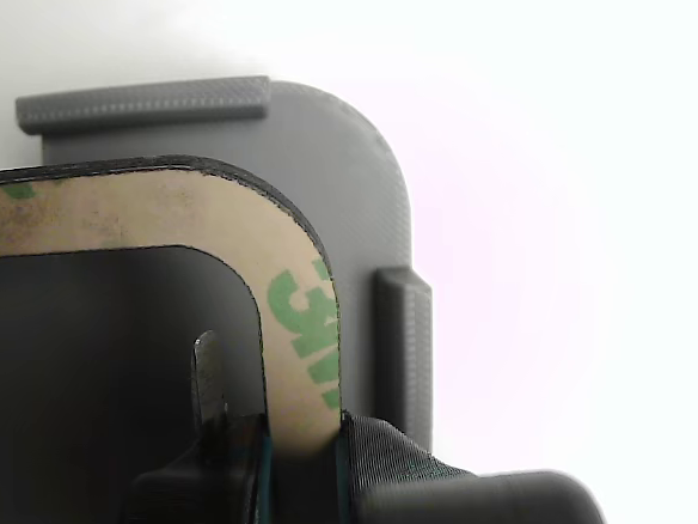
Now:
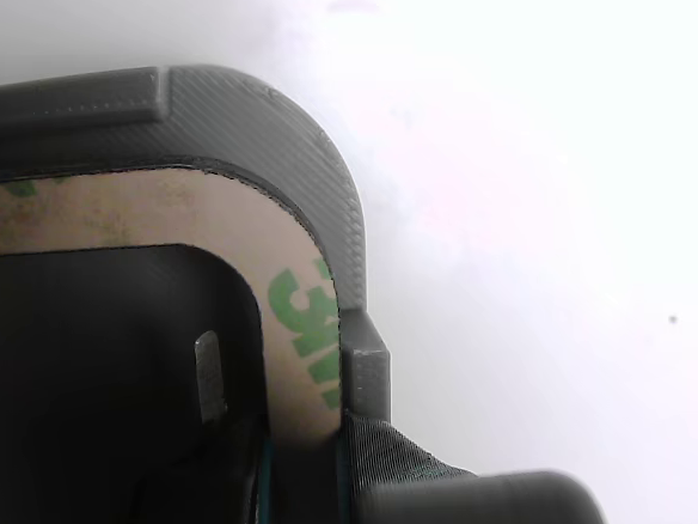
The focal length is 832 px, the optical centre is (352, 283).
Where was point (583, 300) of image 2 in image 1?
[582, 284]
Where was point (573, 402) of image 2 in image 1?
[575, 370]
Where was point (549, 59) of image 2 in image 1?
[552, 86]
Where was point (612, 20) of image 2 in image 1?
[603, 54]
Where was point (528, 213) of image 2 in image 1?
[536, 211]
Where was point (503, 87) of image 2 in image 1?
[515, 109]
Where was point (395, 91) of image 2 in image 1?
[429, 111]
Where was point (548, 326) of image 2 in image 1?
[553, 304]
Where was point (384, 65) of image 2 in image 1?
[420, 90]
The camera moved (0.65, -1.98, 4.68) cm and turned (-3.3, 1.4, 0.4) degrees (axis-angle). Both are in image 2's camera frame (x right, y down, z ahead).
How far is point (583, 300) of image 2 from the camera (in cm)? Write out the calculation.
Match in image 1: (582, 284)
Lens distortion: too large to triangulate
Depth ≈ 21.0 cm
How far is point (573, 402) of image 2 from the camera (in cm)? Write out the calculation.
Match in image 1: (575, 370)
Lens distortion: too large to triangulate
Depth ≈ 21.8 cm
